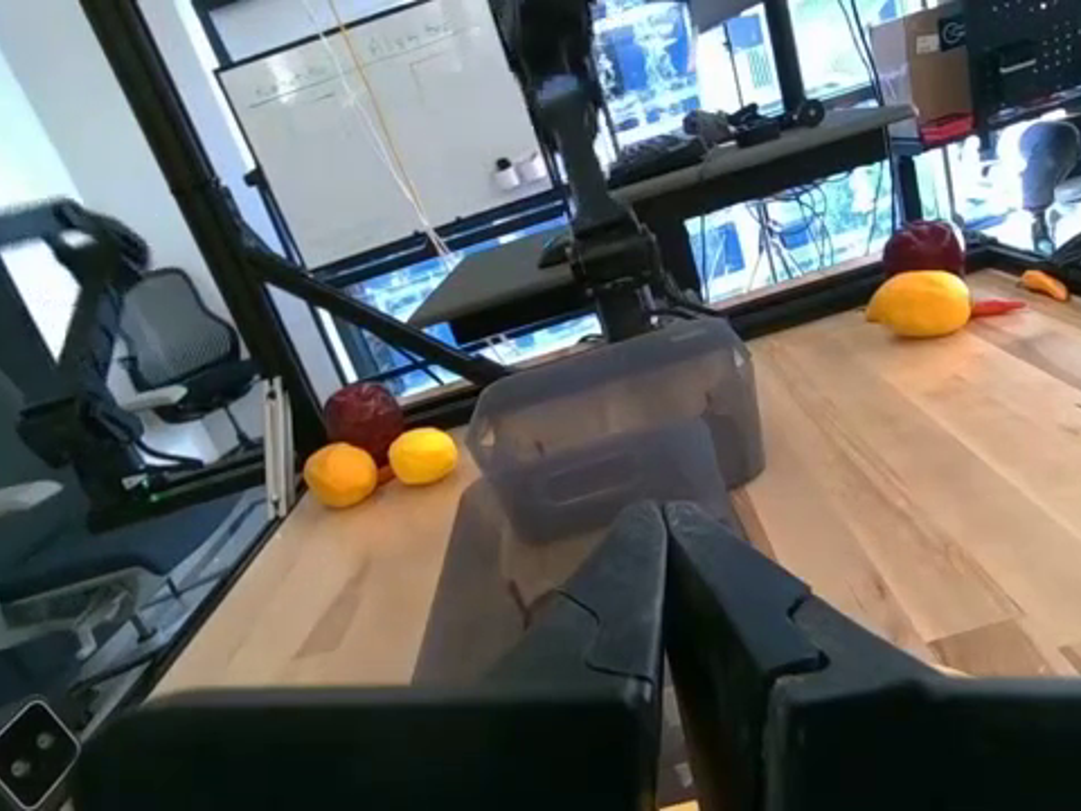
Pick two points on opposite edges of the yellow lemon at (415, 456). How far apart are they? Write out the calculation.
Physical size ≈ 6.0 cm
Edge pixels: (388, 456), (456, 456)
Size in the image = 456 − 388 = 68 px
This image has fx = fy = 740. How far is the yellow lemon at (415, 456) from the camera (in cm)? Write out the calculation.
Distance from the camera = focal length × physical size / size in the image = 740 × 6.0 / 68 = 65.3 cm
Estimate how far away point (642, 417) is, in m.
0.482
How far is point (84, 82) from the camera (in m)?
3.018
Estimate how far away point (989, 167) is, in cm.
281.7
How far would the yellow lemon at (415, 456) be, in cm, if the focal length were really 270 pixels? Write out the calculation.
Distance from the camera = focal length × physical size / size in the image = 270 × 6.0 / 68 = 23.8 cm
